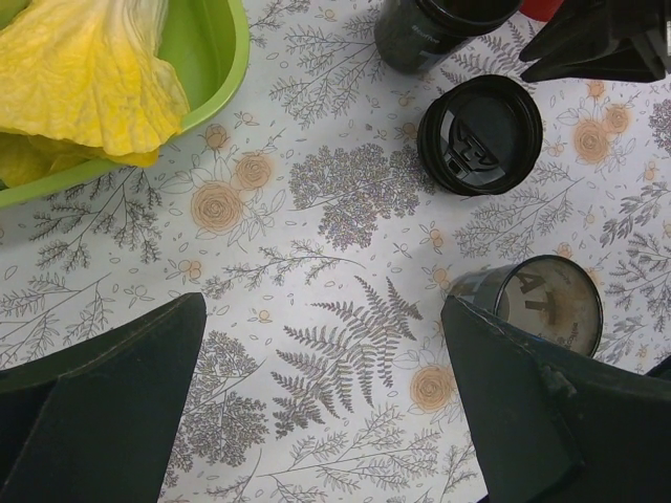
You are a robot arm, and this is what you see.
Input: What left-right shift would put the TCP in line with the lid near (480,131)? Report lengths in inches.
Output: right by 4.9
Input: I need the approach-axis distance from the fingertips to the lid near (480,131). Report lengths in inches. Leave out the unit.
Output: 8.3
